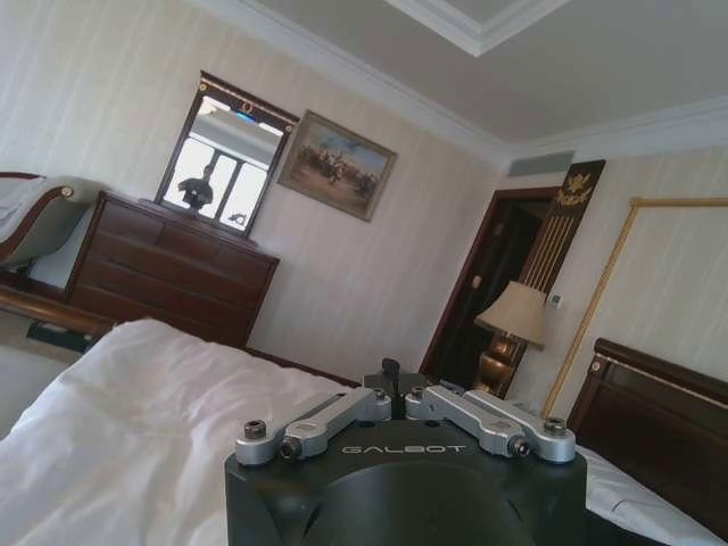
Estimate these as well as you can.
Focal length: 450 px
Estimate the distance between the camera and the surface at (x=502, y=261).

3.87 m.

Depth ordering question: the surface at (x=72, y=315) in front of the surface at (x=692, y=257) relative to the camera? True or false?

True.

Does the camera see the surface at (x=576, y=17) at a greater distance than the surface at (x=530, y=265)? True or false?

False.

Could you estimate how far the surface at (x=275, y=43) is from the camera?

3.31 m.

